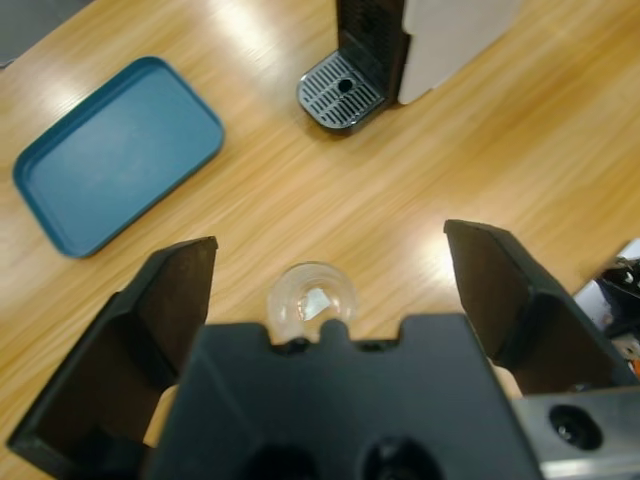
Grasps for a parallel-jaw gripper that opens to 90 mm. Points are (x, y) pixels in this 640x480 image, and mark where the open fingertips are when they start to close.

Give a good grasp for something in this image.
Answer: [[147, 192], [162, 211]]

